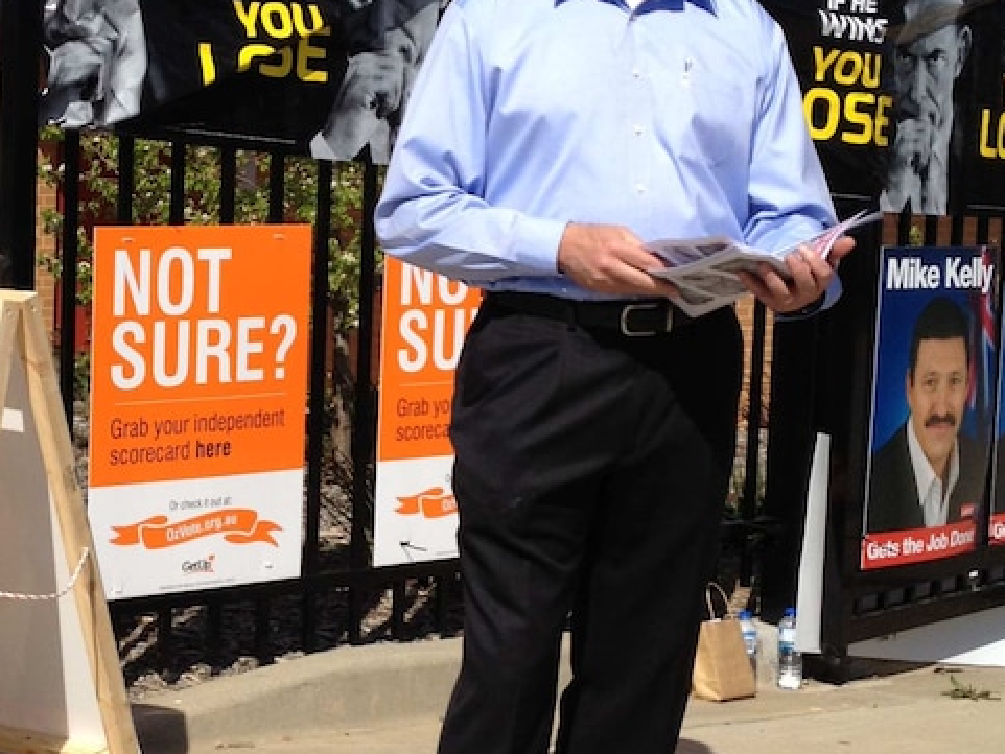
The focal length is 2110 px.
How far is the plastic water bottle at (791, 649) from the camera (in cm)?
659.4
